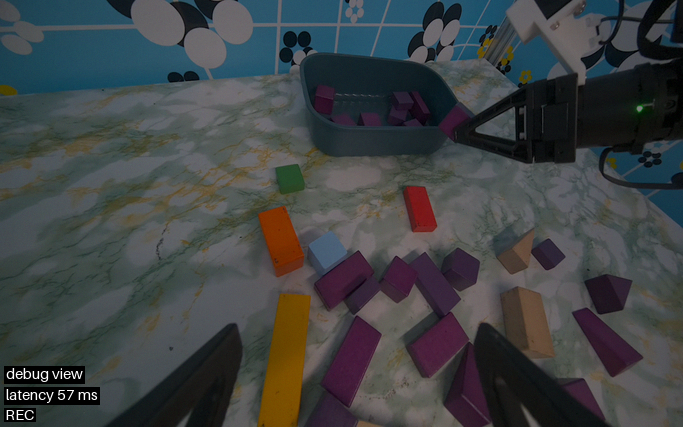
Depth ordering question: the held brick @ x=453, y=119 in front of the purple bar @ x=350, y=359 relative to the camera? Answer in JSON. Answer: {"answer": false}
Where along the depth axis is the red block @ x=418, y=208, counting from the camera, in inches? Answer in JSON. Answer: {"answer_in": 12.6}
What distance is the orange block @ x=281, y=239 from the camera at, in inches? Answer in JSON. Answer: {"answer_in": 9.4}
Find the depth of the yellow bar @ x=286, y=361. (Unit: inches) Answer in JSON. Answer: {"answer_in": 7.9}
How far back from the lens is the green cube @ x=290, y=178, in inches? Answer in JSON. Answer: {"answer_in": 11.8}
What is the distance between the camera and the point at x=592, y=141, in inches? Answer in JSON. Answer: {"answer_in": 7.8}
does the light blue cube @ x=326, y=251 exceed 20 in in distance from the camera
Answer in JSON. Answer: {"answer": false}
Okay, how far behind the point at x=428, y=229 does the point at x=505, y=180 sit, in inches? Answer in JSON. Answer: {"answer_in": 3.8}
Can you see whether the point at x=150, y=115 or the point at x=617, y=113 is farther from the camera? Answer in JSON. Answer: {"answer": "point at x=150, y=115"}
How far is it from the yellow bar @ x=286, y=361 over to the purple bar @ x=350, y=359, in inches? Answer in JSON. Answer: {"answer_in": 2.2}
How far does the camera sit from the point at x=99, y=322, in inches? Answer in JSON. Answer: {"answer_in": 7.8}
